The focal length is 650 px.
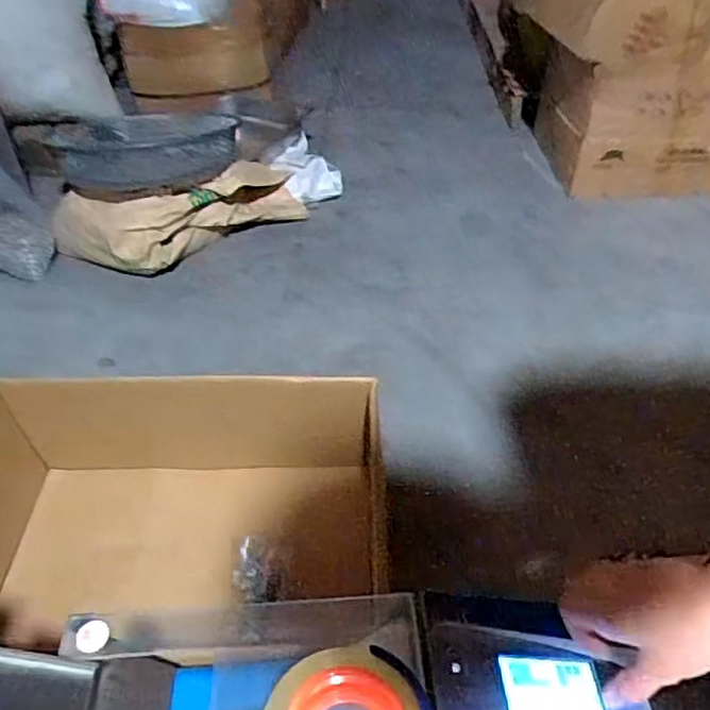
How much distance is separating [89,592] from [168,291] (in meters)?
0.629

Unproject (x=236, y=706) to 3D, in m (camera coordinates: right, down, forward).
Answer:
(-0.107, 0.318, 0.590)

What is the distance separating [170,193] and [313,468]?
2.147ft

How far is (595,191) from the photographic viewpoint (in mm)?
1613

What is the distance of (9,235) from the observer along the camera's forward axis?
4.332 feet

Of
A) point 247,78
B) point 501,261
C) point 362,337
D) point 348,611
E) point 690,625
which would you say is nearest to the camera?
point 690,625

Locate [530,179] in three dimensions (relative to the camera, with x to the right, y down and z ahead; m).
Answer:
(0.424, -0.424, 1.572)

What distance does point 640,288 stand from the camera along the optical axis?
1.358m

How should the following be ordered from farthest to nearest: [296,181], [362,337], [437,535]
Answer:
[296,181] > [362,337] > [437,535]

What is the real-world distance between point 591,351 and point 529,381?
15.7 cm

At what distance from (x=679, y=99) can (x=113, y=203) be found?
124.6cm

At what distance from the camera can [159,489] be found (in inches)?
39.56

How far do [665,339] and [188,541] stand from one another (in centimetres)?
97.8

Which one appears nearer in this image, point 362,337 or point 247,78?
point 362,337

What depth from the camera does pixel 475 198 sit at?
152.9 centimetres

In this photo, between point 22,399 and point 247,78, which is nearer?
point 22,399

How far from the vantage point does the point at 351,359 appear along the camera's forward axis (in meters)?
1.260

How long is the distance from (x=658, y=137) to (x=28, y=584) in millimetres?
1565

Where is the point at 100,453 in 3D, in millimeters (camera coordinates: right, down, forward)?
(-388, 150, 993)

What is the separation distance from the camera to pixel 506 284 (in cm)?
137.7

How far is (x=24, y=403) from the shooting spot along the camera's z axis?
2.954ft

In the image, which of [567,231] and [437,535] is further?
[567,231]

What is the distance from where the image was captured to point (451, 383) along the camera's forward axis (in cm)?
125.3
